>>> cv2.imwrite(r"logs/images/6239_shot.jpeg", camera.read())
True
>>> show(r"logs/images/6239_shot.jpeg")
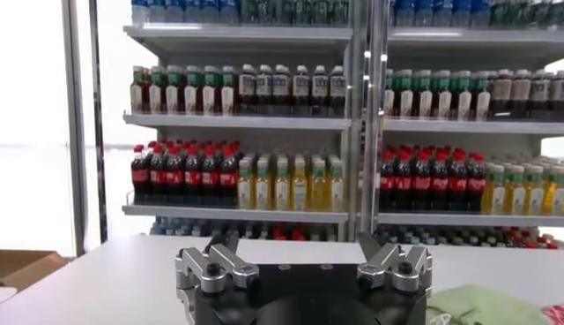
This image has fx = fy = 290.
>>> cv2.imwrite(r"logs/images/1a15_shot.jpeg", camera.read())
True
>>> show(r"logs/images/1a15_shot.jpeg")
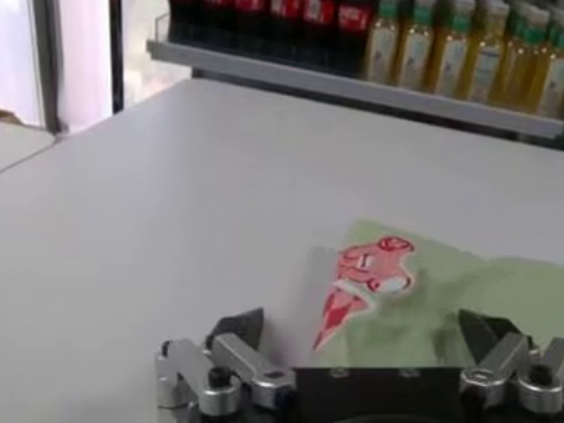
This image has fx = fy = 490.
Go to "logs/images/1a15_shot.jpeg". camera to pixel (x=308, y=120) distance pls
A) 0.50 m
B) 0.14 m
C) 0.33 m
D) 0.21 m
A
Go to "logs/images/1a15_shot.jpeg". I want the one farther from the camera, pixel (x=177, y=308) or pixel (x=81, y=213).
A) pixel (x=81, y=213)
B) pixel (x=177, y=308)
A
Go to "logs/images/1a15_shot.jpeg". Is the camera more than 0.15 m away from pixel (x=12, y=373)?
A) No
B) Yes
B
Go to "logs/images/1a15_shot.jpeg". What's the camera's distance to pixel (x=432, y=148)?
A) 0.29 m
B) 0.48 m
B
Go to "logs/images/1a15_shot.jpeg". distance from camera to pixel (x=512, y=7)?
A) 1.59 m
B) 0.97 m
B
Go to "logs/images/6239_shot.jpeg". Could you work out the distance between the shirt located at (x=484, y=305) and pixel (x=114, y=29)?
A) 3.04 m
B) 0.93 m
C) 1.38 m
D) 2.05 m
D
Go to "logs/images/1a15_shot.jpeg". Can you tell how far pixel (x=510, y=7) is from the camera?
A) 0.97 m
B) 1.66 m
A
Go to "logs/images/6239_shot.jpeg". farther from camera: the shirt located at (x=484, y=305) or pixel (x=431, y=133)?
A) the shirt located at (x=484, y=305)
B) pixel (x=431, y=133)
B
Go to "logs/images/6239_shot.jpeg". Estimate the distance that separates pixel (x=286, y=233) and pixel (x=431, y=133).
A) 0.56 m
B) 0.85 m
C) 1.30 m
B
